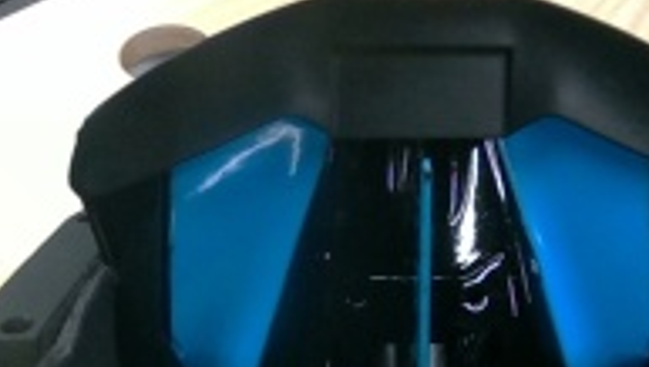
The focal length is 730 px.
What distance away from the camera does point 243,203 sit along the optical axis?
0.071 m

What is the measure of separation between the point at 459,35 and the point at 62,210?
0.901 ft

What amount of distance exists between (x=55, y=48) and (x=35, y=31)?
0.78 inches

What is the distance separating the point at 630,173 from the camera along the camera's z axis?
0.221 ft

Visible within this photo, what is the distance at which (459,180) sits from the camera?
0.067m

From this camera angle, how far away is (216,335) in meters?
0.072

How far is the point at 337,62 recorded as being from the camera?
0.066 m

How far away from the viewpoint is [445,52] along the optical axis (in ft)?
0.212

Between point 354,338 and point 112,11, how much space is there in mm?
371

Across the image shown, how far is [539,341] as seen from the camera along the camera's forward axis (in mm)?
68

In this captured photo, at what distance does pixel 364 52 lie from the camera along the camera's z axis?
0.214 ft

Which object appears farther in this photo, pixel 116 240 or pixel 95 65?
pixel 95 65

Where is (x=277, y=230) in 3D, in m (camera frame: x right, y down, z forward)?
(-0.005, 0.005, 0.070)

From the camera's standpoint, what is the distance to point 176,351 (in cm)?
7.2

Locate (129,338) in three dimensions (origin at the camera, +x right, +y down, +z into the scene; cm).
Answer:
(-2.0, 1.6, 7.4)

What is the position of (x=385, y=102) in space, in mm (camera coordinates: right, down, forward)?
(5, -7, 66)

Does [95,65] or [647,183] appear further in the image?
[95,65]
